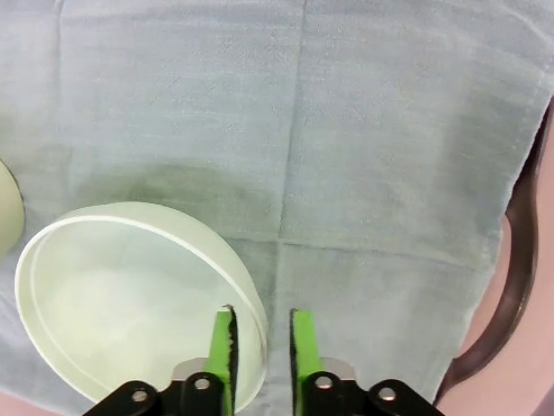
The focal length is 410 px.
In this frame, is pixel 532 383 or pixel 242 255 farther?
pixel 532 383

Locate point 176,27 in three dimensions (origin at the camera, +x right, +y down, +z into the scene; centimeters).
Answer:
(-4.0, -7.3, 15.2)

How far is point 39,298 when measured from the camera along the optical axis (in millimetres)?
161

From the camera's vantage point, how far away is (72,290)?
0.168 m

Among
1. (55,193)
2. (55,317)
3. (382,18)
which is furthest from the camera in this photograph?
(55,193)

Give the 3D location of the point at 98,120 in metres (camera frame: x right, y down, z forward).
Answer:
(-0.080, -0.040, 0.170)

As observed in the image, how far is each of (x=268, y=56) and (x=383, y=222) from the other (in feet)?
0.283

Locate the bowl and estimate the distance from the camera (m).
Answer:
(118, 292), 0.174 m

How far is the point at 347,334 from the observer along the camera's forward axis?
0.206 metres

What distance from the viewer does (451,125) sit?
159mm

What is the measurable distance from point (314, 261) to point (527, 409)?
0.211 m

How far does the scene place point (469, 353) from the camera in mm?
178

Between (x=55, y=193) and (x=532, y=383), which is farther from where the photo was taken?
(x=532, y=383)

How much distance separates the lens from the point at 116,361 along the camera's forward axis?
178 mm

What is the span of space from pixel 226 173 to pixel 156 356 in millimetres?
92

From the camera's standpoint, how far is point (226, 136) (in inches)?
6.60

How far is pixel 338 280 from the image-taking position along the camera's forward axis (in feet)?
0.627

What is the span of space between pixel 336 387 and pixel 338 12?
13.0cm
